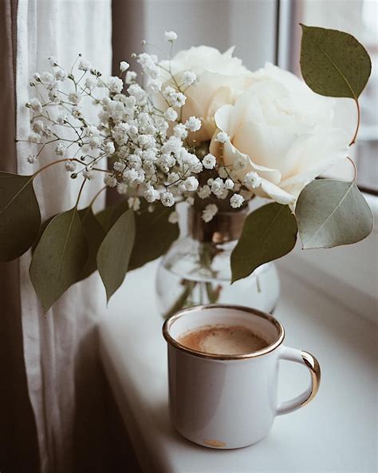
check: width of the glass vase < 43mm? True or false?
False
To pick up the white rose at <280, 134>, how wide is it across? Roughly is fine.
85mm
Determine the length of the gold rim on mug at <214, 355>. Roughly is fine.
87mm
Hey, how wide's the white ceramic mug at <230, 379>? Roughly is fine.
100mm
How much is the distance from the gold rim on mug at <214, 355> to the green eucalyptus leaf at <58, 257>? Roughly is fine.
141mm
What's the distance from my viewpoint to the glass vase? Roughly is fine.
761mm
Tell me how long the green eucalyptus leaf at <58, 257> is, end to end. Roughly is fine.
79mm
